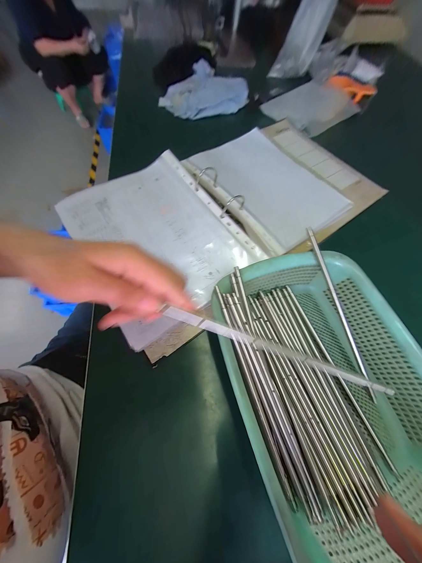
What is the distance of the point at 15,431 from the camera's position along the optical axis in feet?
0.599

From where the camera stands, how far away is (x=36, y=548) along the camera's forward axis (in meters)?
0.149

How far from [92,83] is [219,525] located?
6.069ft

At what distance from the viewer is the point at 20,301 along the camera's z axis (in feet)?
2.579

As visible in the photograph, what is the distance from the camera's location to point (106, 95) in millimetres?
1197

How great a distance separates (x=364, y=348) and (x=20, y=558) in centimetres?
40.0

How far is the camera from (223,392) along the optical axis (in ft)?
0.829

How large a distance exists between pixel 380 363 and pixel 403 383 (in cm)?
2.9

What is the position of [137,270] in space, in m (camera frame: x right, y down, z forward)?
(-0.056, -0.008, 0.143)

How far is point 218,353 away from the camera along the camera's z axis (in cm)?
26.6

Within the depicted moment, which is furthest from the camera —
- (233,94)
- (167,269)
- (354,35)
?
(354,35)

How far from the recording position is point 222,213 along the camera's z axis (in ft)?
1.089

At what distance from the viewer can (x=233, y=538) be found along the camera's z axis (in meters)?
0.209

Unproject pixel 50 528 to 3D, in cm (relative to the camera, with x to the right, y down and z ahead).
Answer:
(-13.8, 21.2, 16.1)

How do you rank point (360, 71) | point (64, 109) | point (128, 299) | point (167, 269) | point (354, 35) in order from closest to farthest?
point (128, 299)
point (167, 269)
point (360, 71)
point (354, 35)
point (64, 109)

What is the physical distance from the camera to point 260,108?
0.540 metres

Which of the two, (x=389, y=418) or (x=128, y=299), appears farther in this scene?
(x=389, y=418)

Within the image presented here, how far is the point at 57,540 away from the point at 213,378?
0.191 meters

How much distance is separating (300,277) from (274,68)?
78.6 centimetres

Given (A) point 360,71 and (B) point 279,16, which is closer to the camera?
(A) point 360,71

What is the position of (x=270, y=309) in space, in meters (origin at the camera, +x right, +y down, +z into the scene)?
(0.091, 0.043, 0.287)

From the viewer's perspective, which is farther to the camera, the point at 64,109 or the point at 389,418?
the point at 64,109

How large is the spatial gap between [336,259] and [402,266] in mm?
352
